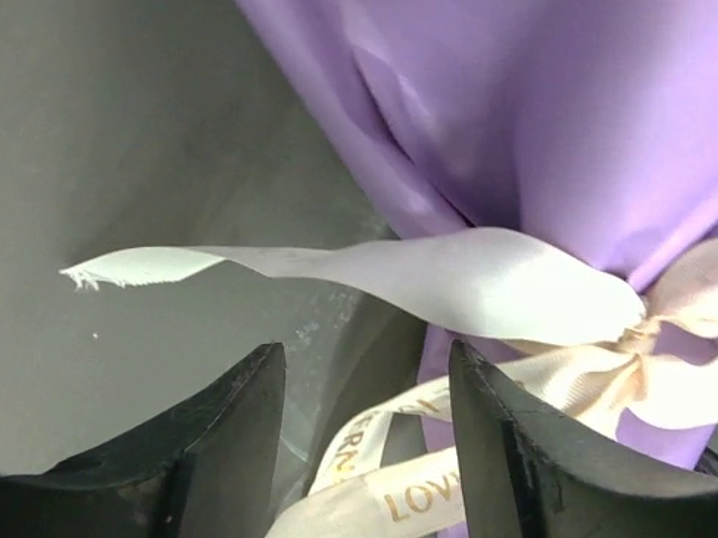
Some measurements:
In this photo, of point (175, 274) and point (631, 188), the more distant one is point (175, 274).
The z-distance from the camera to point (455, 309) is 4.8 in.
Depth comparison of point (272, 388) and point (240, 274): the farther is point (240, 274).
